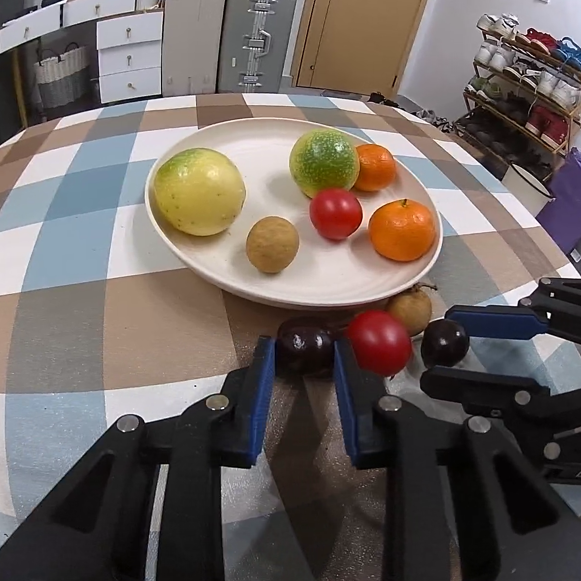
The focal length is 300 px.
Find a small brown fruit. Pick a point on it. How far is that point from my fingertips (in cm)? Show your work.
Where the fingertips would meet: at (303, 345), depth ≈ 13.1 cm
Small brown fruit: at (273, 239), depth ≈ 14.2 cm
Forward = object depth − fingertip depth = 14.2 − 13.1 = 1.1 cm
Right of the fingertips ≈ -1.5 cm
Down from the fingertips ≈ -4.8 cm
Distance = √(forward² + right² + down²) = √(1.1² + (-1.5)² + (-4.8)²) = 5.1 cm
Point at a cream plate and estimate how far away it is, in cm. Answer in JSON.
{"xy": [329, 274], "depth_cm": 16.7}
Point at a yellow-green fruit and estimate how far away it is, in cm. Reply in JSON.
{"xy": [197, 187], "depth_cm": 13.6}
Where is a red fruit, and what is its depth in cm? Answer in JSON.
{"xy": [380, 340], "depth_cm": 12.0}
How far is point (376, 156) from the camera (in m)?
0.208
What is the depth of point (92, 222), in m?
0.162
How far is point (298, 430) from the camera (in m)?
0.112
